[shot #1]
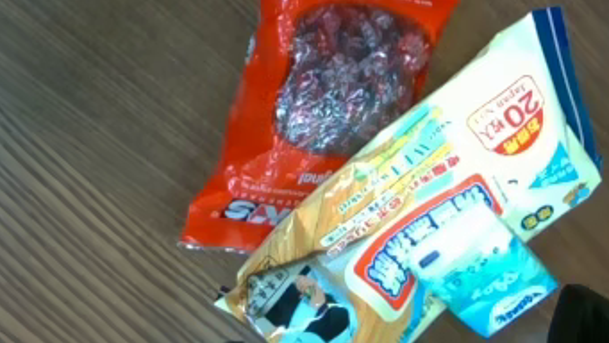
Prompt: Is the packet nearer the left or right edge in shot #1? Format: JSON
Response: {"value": "right"}

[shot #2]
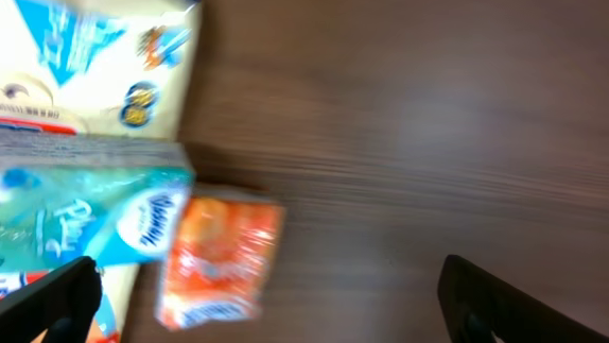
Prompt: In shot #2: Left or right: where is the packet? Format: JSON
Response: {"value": "left"}

